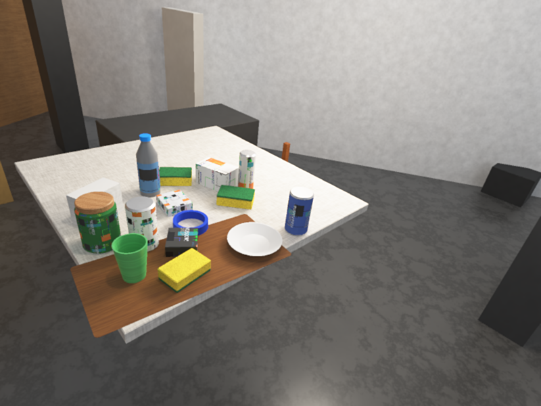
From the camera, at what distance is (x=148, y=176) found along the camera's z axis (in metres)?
0.995

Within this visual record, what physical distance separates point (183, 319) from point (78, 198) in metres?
1.080

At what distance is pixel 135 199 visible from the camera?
2.585 ft

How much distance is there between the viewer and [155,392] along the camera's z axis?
1.360 meters

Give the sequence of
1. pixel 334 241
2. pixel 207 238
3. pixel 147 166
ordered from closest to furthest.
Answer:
pixel 207 238 < pixel 147 166 < pixel 334 241

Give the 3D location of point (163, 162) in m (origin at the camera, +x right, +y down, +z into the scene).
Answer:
(-0.390, -0.150, 1.247)

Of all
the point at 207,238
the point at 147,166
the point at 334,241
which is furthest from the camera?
the point at 334,241

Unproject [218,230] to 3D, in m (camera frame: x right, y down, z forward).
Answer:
(-0.142, 0.074, 0.921)

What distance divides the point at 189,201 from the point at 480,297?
1.887 m

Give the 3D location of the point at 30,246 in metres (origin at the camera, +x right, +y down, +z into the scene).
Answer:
(-1.413, 0.257, 2.006)

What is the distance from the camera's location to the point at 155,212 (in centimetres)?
78.8

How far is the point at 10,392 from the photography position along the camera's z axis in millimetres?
1306

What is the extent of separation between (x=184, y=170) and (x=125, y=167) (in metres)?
0.230

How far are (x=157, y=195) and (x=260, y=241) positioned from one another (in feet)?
1.122

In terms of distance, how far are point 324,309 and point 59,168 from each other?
4.529ft

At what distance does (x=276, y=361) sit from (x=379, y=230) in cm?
135.8

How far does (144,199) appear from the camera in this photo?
79.2 centimetres

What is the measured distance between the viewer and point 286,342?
1.618 m

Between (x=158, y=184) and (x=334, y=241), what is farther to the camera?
(x=334, y=241)

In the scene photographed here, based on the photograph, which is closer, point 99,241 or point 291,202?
point 99,241

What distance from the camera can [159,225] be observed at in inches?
36.00

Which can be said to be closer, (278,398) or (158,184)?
(158,184)

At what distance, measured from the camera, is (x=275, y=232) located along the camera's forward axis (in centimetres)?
90.6
